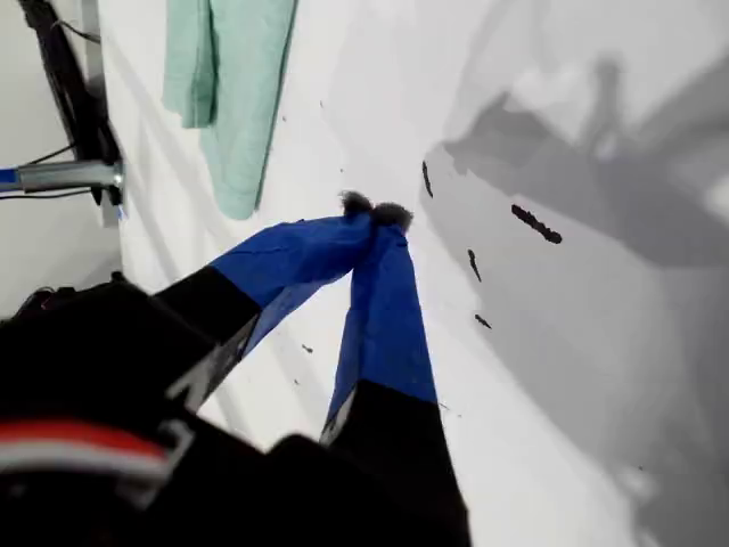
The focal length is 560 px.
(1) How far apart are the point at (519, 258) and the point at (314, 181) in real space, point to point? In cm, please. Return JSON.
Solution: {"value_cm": 9.8}
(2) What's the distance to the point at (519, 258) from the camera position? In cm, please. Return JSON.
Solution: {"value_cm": 13.1}
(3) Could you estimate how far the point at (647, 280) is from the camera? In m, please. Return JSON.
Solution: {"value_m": 0.105}
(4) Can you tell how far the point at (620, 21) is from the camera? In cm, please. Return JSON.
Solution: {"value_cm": 9.7}
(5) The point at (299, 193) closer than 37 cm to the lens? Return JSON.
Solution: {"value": true}
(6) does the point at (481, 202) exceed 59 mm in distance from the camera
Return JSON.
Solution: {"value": true}
